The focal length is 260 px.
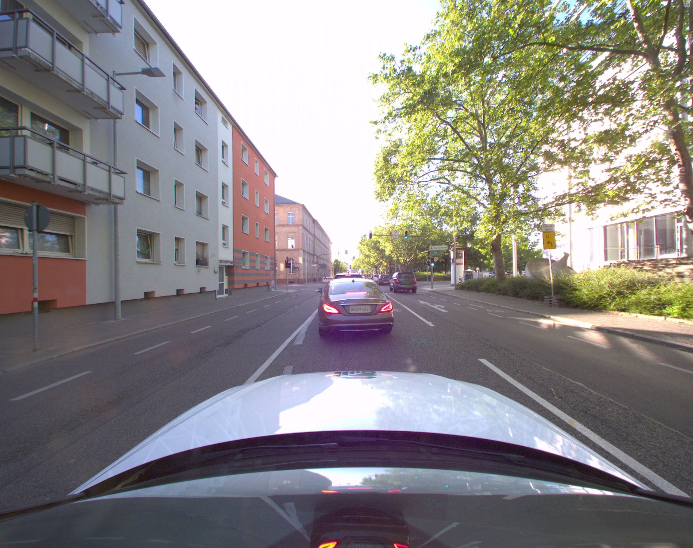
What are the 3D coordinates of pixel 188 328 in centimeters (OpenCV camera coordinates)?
(-504, 172, 801)

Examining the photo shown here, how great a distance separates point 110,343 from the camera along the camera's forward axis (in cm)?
658

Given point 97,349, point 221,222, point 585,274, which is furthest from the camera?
point 221,222

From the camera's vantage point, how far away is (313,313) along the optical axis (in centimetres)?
1043

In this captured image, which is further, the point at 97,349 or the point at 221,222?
the point at 221,222

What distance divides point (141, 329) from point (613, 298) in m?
15.4

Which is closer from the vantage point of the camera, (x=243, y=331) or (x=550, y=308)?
(x=243, y=331)

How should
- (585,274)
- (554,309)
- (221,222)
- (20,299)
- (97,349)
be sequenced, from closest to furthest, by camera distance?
(97,349) → (20,299) → (554,309) → (585,274) → (221,222)

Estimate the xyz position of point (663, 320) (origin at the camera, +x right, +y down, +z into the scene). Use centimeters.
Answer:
(859, 131, 713)

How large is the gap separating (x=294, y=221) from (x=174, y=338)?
3963 centimetres

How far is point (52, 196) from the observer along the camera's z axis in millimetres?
7363

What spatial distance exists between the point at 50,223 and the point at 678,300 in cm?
1572

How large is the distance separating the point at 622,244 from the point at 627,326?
21.0 metres

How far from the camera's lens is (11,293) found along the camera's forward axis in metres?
6.43

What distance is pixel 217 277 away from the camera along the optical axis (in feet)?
52.7

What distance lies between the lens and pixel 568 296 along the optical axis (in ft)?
34.2

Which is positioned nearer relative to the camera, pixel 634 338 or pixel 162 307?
pixel 634 338

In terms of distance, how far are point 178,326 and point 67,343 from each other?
2.72 metres

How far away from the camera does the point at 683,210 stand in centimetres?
710

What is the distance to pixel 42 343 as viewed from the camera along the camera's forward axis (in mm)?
5797

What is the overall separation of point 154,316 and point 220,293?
23.5 ft

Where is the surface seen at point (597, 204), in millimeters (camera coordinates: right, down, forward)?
(8954, -2458, 9439)

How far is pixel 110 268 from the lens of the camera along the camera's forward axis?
9.08 meters
